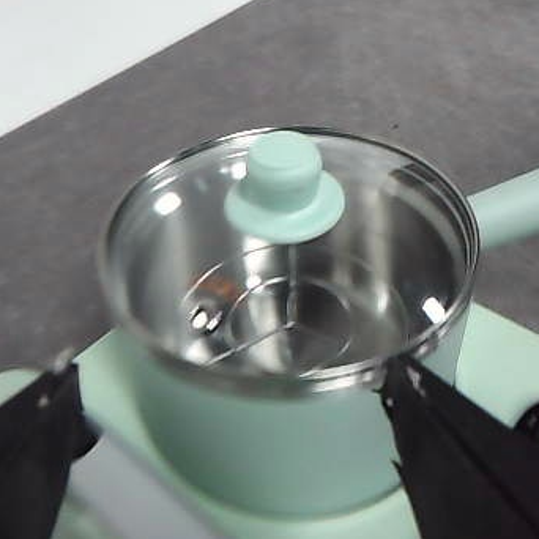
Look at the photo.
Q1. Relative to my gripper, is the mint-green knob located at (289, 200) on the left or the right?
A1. Right

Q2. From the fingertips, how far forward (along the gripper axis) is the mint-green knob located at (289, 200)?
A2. 157 mm

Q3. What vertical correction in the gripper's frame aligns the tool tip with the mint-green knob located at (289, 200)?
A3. 24 mm down

